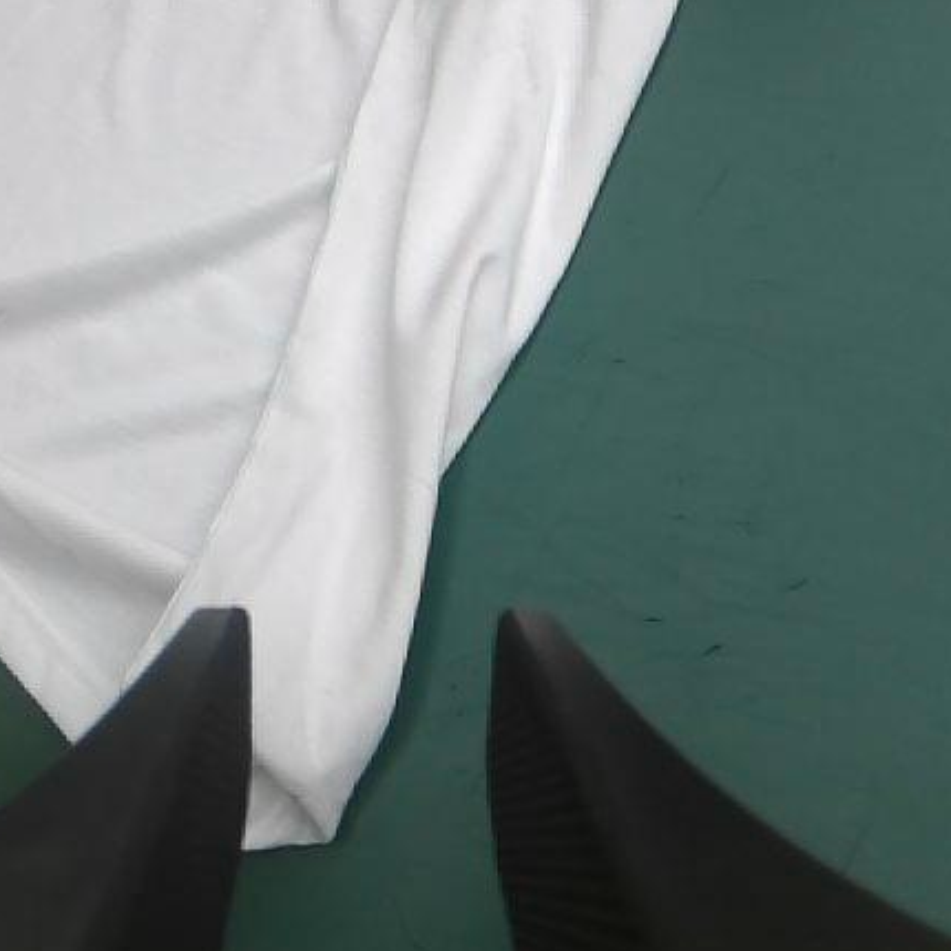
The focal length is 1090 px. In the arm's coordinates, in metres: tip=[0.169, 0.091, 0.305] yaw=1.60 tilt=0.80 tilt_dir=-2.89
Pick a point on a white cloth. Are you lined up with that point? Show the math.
White cloth: at (127, 251)
Going straight down, the gripper lands at: (527, 807)
Offset right in the picture: about -0.147 m
Offset up in the picture: about 0.205 m
Picture right, in the arm's axes = (cos(yaw), sin(yaw)) = (cos(1.60), sin(1.60)) = (-0.029, 1.000)
Picture up, in the arm's axes = (-sin(yaw), cos(yaw)) = (-1.000, -0.029)
Move = offset right * picture right + offset up * picture up = -0.147 * (-0.029, 1.000) + 0.205 * (-1.000, -0.029) = (-0.201, -0.153) m
New position = tip + move = (0.169, 0.091) + (-0.201, -0.153) = (-0.032, -0.062) m
Distance to move = sqrt((-0.201)^2 + (-0.153)^2) = 0.253 m
Lined up (within 0.02 m)? 0.253 >= 0.02, so no
